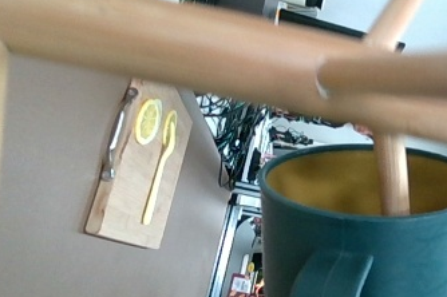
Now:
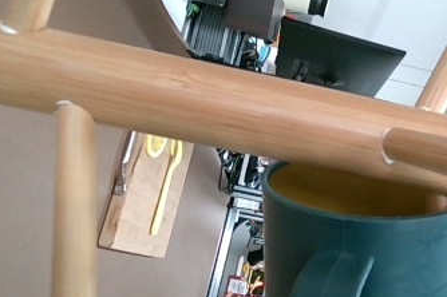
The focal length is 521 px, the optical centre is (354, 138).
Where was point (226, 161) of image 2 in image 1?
[227, 157]
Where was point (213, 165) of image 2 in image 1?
[212, 159]
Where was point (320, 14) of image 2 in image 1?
[318, 5]
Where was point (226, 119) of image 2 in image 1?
[148, 47]
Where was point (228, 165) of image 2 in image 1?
[228, 160]
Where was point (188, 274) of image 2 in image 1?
[186, 269]
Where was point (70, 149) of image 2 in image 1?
out of view
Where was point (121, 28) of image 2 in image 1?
hidden
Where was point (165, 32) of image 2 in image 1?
hidden
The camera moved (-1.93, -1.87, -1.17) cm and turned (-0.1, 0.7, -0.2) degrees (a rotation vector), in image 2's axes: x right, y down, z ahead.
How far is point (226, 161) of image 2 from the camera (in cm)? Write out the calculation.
Same point in image 1: (227, 157)
Lens distortion: small
Without the rotation = (227, 157) rotated by (0.1, -0.7, 0.2) degrees = (220, 156)
Parallax in x = 220 - 226 = -6 px, too small to triangulate
Depth: about 163.4 cm
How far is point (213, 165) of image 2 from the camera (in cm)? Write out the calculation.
Same point in image 1: (212, 159)
Lens distortion: small
Without the rotation = (212, 159) rotated by (0.1, -0.7, 0.2) degrees = (205, 158)
Parallax in x = 205 - 213 = -8 px, too small to triangulate
Depth: about 139.8 cm
